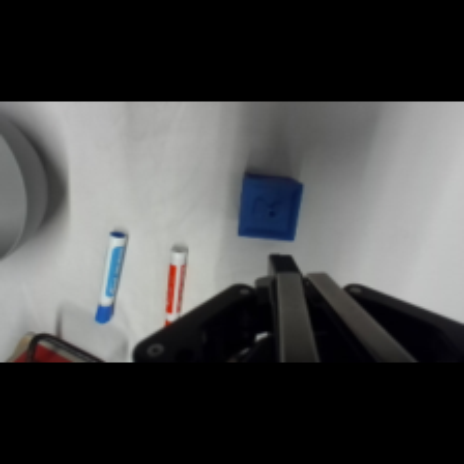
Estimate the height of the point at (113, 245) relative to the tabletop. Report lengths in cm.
1.5 centimeters
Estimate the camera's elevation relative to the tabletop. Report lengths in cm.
27.5 centimeters
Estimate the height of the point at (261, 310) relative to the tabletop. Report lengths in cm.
17.5 centimeters
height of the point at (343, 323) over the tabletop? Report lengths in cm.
20.0 centimeters
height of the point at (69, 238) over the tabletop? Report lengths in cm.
0.0 centimeters
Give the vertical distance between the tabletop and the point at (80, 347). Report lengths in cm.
0.0 centimeters
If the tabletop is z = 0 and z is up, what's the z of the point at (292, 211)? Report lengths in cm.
5.1 centimeters
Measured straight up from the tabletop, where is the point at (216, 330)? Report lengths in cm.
19.2 centimeters
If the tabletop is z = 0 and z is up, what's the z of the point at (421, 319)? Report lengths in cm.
19.3 centimeters
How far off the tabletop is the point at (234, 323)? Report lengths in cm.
18.4 centimeters
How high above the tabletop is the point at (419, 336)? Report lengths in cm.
19.4 centimeters
